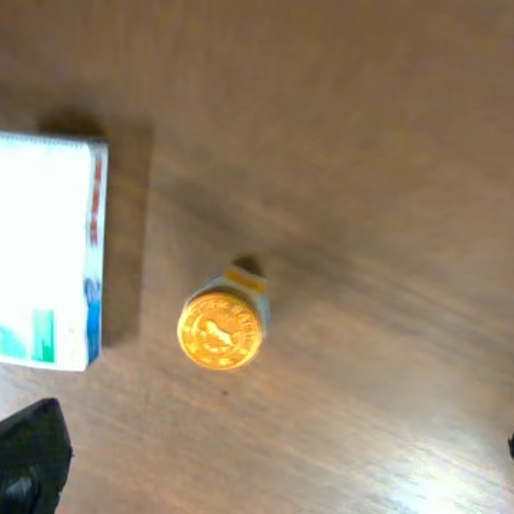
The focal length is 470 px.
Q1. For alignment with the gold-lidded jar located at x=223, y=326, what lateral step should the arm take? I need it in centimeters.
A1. Probably 3.3 centimeters left.

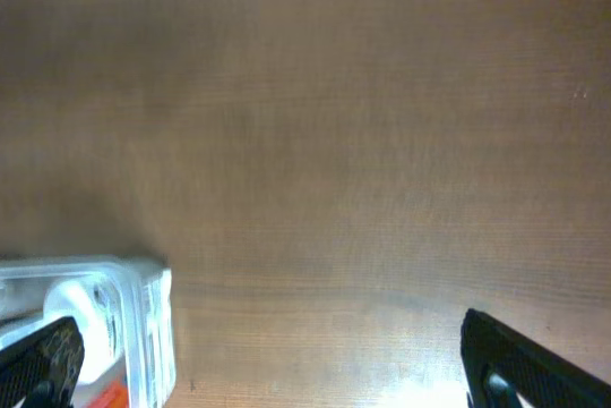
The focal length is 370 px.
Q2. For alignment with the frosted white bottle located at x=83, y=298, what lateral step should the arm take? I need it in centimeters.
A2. Probably 10.3 centimeters left.

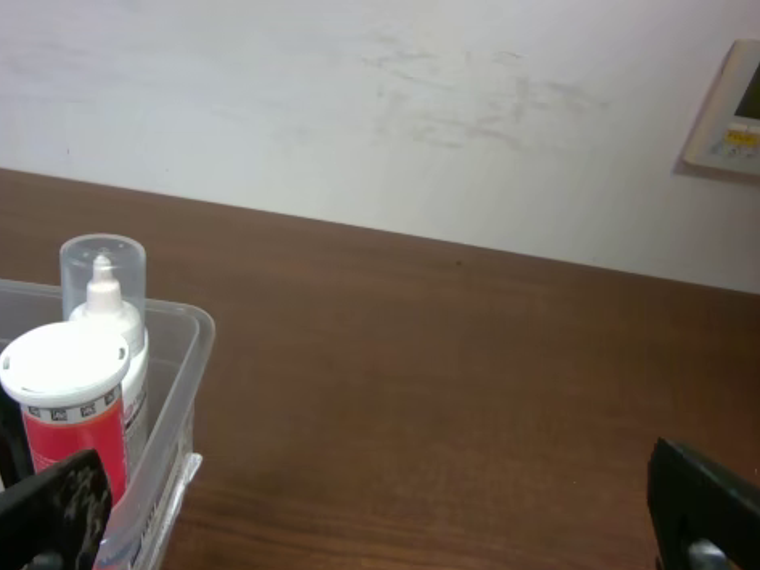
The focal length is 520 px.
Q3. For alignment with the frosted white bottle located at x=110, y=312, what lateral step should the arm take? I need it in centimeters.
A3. Probably 9.7 centimeters left.

